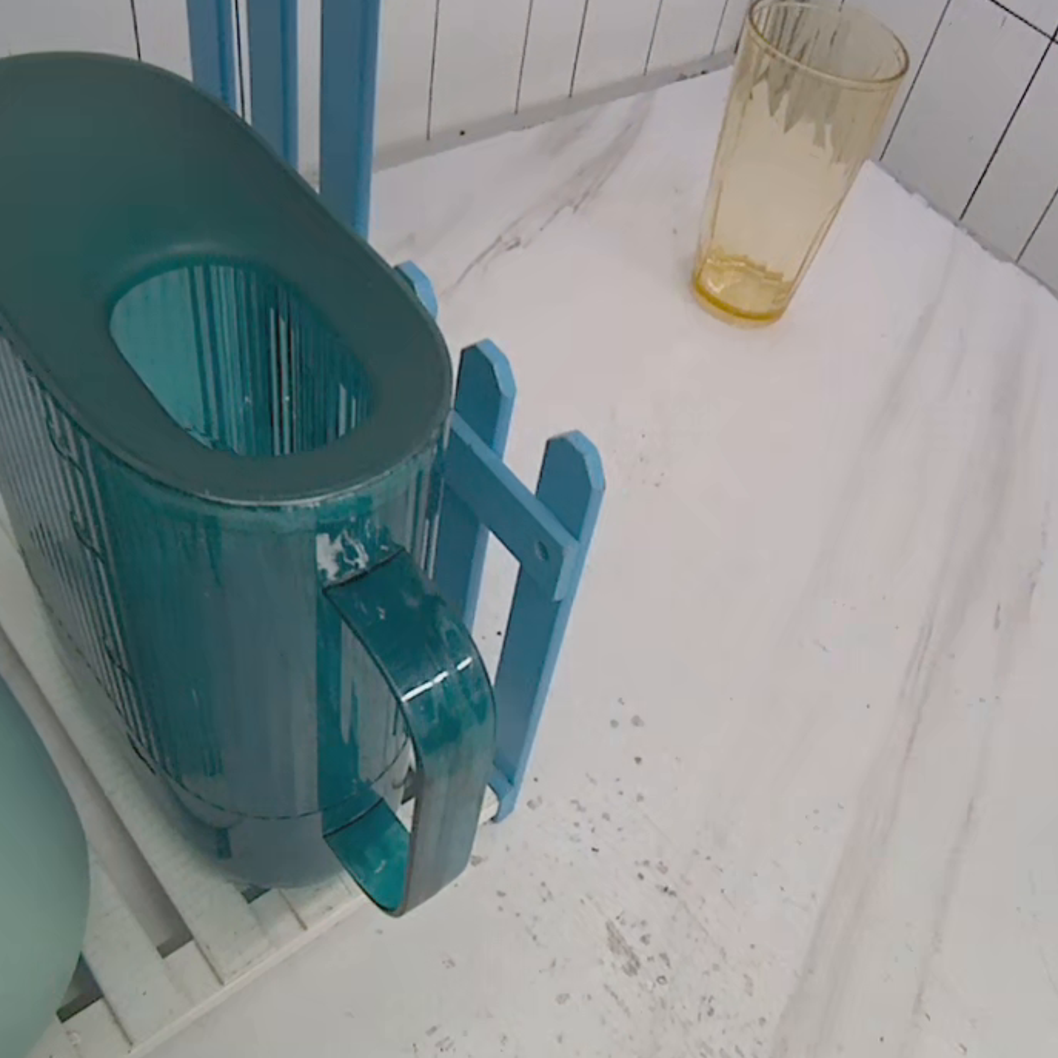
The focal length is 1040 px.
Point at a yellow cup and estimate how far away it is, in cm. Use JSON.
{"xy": [818, 73], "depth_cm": 47.3}
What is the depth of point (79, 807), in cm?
34.9
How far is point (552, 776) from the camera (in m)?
0.409
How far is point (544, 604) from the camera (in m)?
0.301
